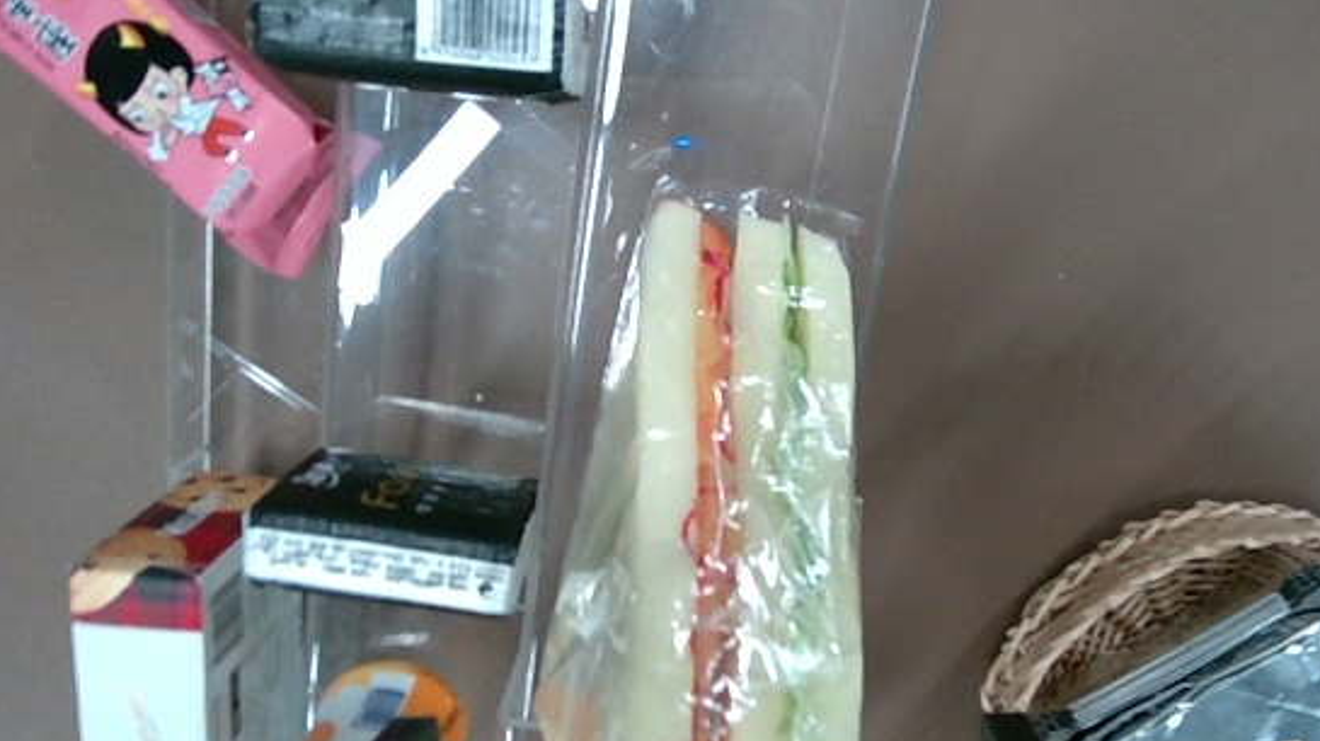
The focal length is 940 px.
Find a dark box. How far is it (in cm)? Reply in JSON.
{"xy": [393, 531], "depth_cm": 25.9}
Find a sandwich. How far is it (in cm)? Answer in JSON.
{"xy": [720, 621], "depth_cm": 17.5}
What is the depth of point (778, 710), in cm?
17.2
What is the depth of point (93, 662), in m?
0.297
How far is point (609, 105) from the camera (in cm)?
36.1
